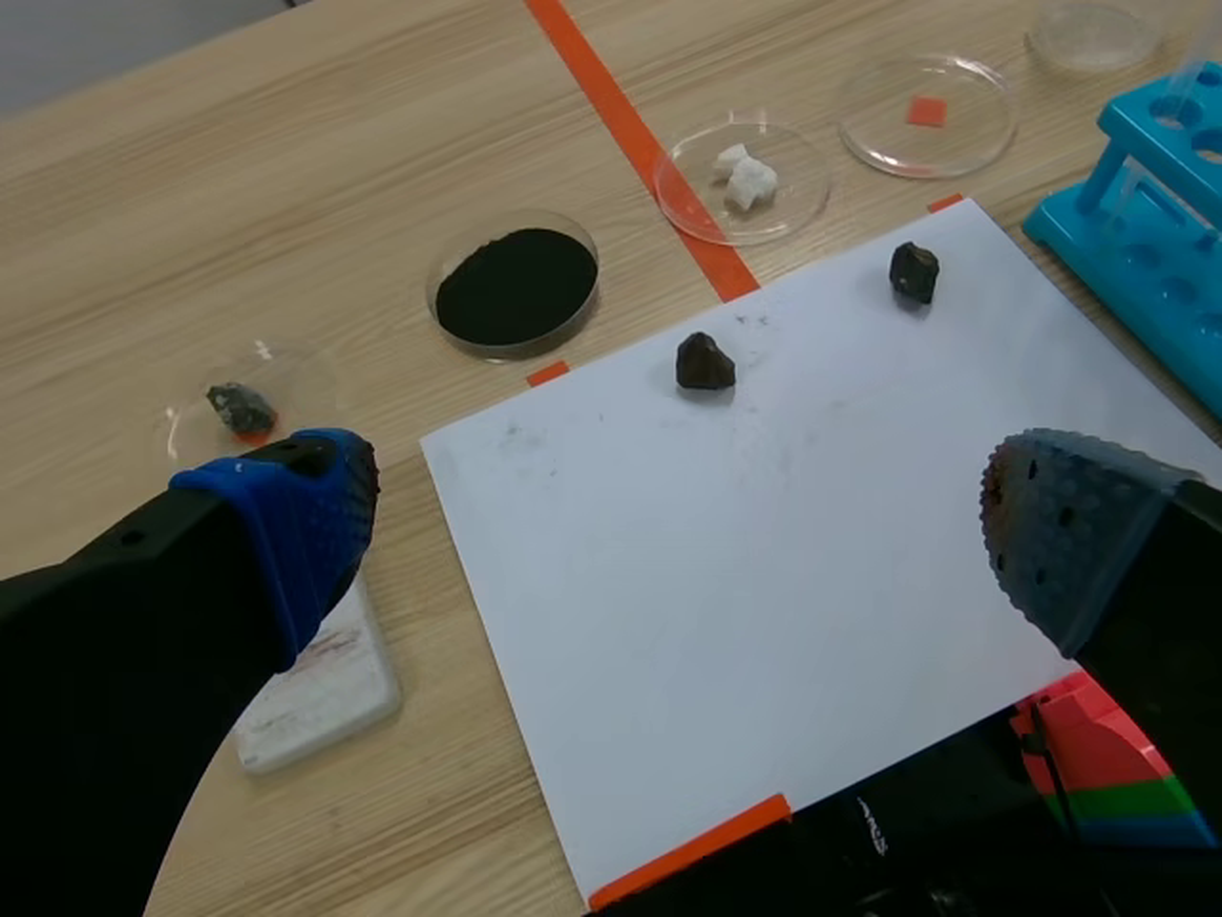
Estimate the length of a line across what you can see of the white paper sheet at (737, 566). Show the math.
Real span ~ 29.9 cm
Opposite edges: (500, 672), (1149, 384)
Span in pixels = sqrt((1149 - 500)**2 + (672 - 384)**2) = 710 px
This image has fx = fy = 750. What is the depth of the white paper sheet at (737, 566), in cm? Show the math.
Distance = focal length * real span / span in pixels = 750 * 29.9 / 710 = 31.6 cm
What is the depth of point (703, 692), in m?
0.285
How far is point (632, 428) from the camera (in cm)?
34.2
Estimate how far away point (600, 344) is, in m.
0.366
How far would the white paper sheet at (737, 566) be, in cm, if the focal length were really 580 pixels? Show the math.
Distance = focal length * real span / span in pixels = 580 * 29.9 / 710 = 24.4 cm
